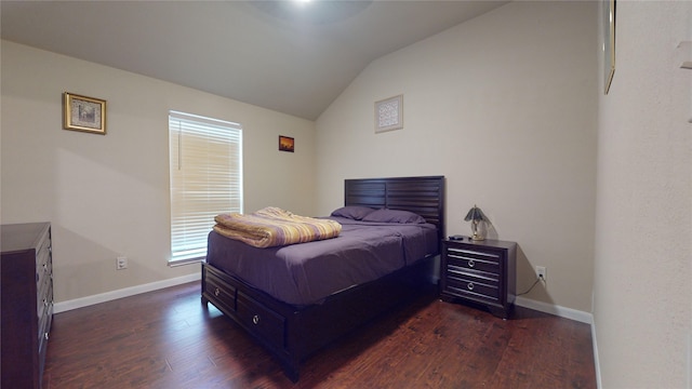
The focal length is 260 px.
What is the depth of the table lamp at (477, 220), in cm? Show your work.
Edges: (471, 207), (485, 239)
True size ~ 35.4 cm
Size in the image = sqrt((485 - 471)**2 + (239 - 207)**2) = 35 px
Depth = focal length * true size / size in the image = 260 * 35.4 / 35 = 263.0 cm
